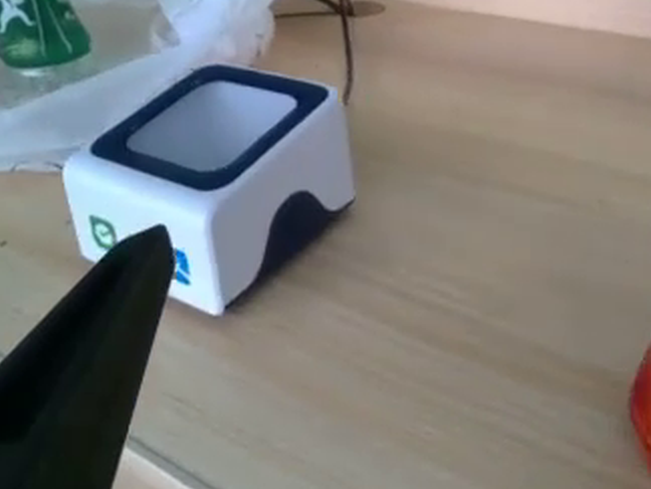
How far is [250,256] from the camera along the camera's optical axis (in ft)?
0.971

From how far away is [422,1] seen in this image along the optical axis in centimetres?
64.5

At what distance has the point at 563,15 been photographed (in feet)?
1.860

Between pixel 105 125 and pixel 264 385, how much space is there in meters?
0.228

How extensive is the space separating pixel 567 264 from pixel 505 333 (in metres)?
0.058

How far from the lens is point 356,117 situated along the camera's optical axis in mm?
458

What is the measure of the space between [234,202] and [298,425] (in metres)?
0.094

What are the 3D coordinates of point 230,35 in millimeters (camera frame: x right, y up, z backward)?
(-65, 146, -471)

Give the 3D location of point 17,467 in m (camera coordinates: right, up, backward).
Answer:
(-0.034, -0.025, -0.075)

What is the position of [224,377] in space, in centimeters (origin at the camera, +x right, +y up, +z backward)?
(-4.1, -5.4, -27.5)

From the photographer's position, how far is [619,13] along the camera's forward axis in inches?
21.13

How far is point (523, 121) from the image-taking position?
431 millimetres

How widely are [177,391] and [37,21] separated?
1.206ft

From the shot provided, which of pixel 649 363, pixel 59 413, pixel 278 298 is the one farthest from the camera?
pixel 278 298

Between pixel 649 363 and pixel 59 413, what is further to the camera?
pixel 649 363

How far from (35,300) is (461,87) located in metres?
0.319

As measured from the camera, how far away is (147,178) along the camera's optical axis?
0.290 meters

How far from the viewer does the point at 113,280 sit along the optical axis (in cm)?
10.6

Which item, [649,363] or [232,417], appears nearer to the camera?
[649,363]

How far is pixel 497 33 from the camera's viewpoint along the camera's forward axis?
0.566 m

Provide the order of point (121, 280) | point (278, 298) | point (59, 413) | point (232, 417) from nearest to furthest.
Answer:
point (59, 413) → point (121, 280) → point (232, 417) → point (278, 298)

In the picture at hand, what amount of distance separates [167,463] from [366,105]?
0.302 m

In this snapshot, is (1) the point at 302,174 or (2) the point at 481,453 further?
(1) the point at 302,174
